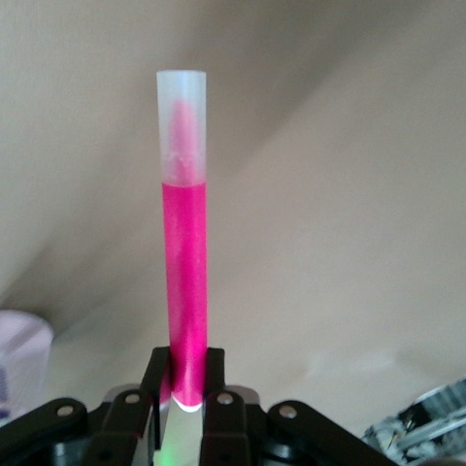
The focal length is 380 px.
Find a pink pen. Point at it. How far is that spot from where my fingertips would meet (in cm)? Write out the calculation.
Where the fingertips would meet: at (190, 371), depth ~ 16.4 cm
Pink pen: at (181, 87), depth ~ 11.4 cm
Forward = object depth - fingertip depth = 11.4 - 16.4 = -5.0 cm
Right of the fingertips ~ 0.0 cm
Down from the fingertips ~ -10.4 cm
Straight-line distance = sqrt(forward**2 + right**2 + down**2) = sqrt((-5.0)**2 + 0.0**2 + (-10.4)**2) = 11.5 cm
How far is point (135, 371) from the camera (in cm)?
47.4
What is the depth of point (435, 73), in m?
0.27
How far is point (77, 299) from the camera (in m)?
0.37
